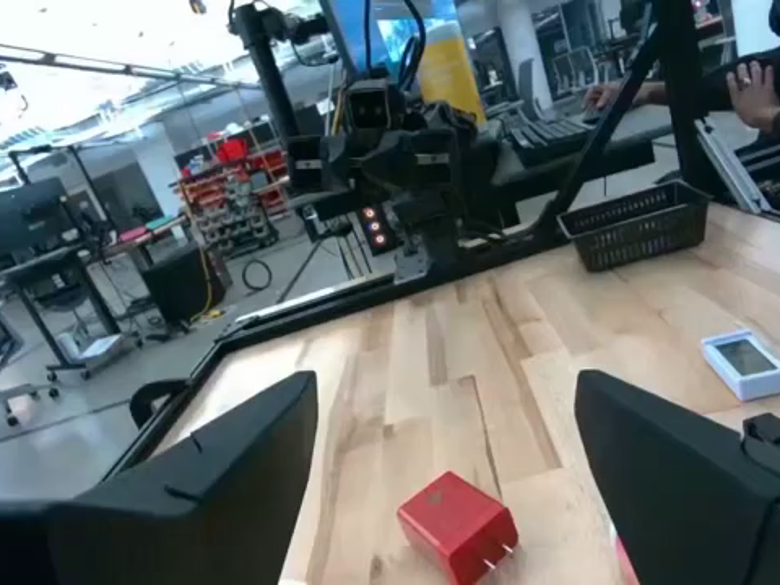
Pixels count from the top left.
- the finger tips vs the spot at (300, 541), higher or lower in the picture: higher
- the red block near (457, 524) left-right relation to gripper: right
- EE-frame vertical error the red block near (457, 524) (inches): 6 down
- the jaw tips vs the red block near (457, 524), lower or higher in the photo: higher
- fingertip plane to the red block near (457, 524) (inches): 5
